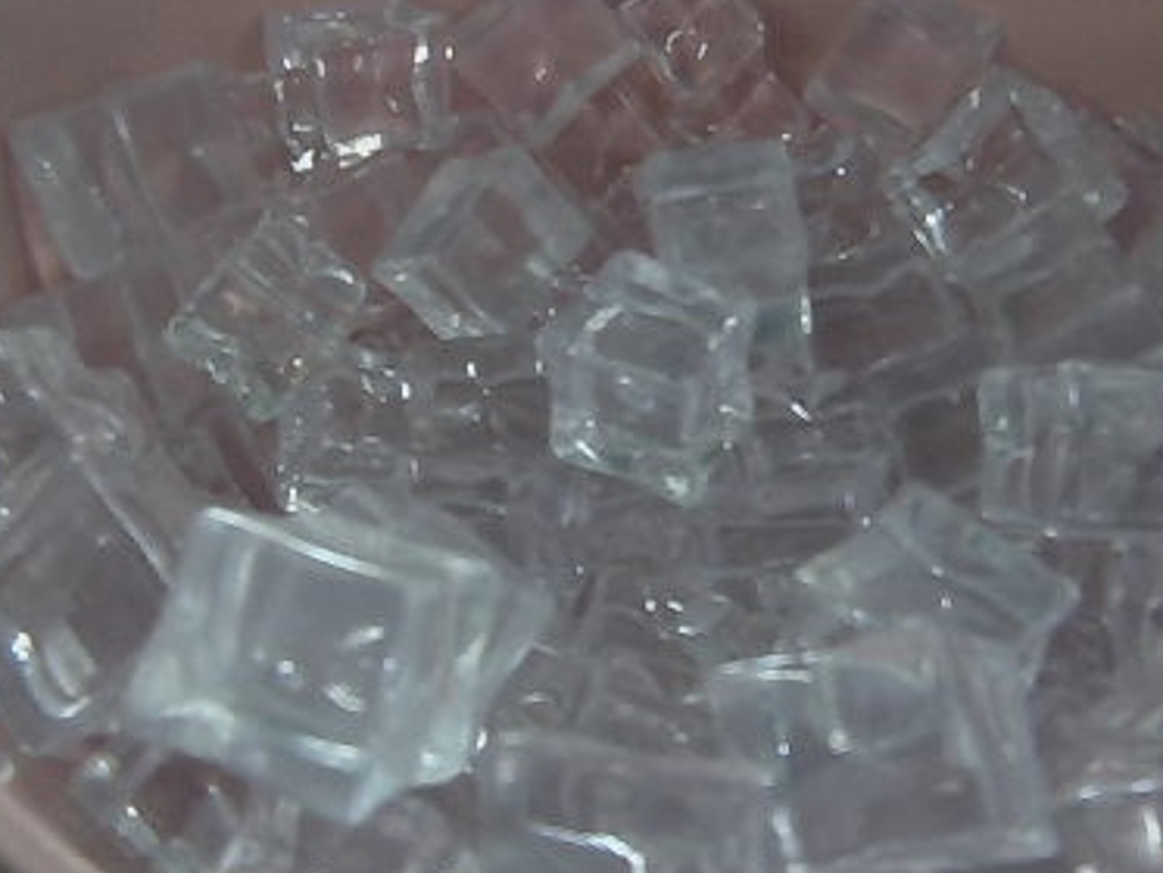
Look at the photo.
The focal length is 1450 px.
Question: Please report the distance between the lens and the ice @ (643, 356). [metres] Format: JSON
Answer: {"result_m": 0.190}

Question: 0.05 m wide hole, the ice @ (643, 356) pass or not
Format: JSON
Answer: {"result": true}

